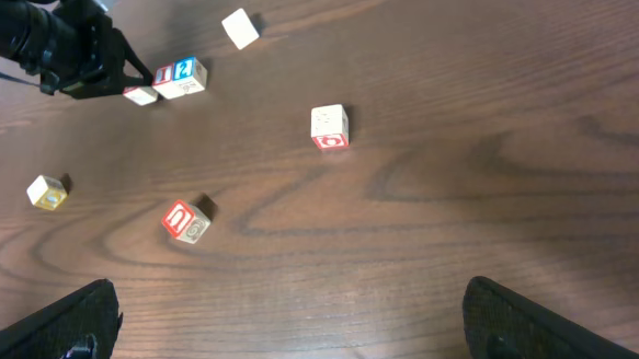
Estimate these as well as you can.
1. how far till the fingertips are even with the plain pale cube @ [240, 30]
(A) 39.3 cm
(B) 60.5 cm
(A) 39.3 cm
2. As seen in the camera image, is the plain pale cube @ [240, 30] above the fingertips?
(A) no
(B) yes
(B) yes
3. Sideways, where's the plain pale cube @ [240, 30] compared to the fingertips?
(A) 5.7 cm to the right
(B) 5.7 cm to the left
(B) 5.7 cm to the left
